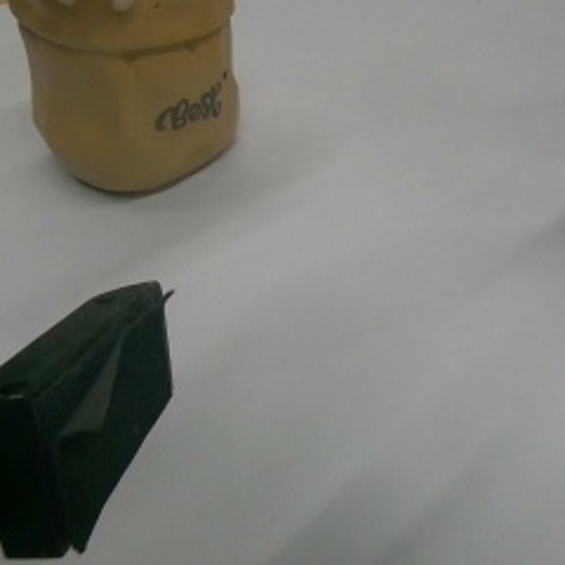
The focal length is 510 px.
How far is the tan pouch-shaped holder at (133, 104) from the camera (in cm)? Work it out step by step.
Physical size ≈ 8.0 cm
Edge pixels: (31, 96), (238, 96)
Size in pixels = 238 - 31 = 207 px
Depth = focal length · physical size / size in pixels = 510 · 8.0 / 207 = 19.7 cm
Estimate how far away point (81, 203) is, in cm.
20.8
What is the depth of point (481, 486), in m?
0.148
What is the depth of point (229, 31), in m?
0.207
